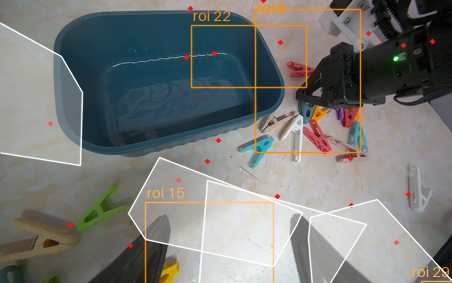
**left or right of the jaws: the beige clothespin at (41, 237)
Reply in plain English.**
The beige clothespin at (41, 237)? left.

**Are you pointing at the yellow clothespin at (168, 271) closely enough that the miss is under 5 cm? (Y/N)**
N

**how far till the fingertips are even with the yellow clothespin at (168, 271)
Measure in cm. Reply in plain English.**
About 2.4 cm along the axis.

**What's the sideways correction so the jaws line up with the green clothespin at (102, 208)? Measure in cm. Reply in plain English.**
13.4 cm left, more or less.

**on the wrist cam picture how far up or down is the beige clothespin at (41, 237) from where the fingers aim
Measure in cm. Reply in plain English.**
5.8 cm down.

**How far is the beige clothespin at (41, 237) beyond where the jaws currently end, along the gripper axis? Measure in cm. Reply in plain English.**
The beige clothespin at (41, 237): 3.0 cm.

